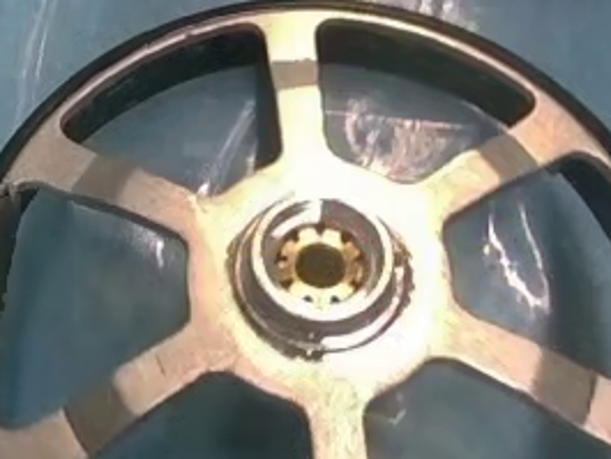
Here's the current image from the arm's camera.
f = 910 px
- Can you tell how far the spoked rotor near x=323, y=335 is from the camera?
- 106 millimetres.
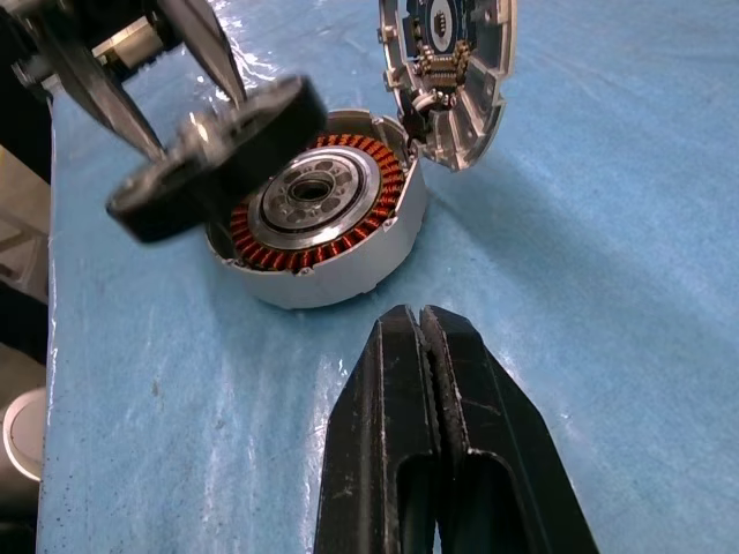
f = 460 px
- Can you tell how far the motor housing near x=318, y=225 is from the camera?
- 179 millimetres.
